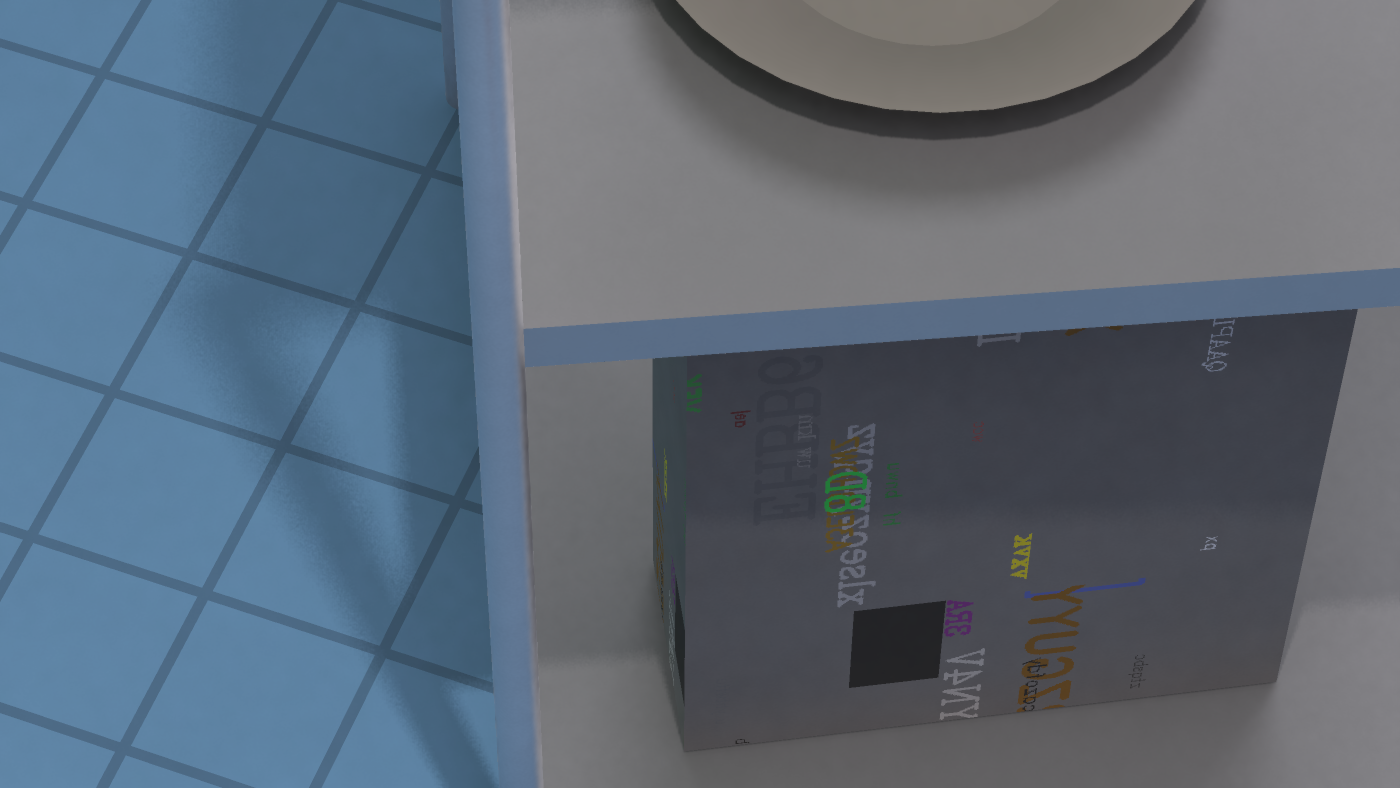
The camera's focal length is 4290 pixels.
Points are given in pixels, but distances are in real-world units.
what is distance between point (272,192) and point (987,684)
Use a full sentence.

As the crow flies, point (272,192) to point (987,684) is 29.3 cm.

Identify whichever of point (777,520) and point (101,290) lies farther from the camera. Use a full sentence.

Of point (777,520) and point (101,290), the one with the larger depth is point (101,290).

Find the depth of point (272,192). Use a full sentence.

Point (272,192) has a depth from the camera of 133.2 cm.

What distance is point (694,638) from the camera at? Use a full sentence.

Point (694,638) appears at a camera distance of 115.0 cm.

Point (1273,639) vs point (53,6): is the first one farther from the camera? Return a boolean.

False

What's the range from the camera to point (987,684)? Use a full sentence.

From where the picture was taken, point (987,684) is about 119.1 cm away.

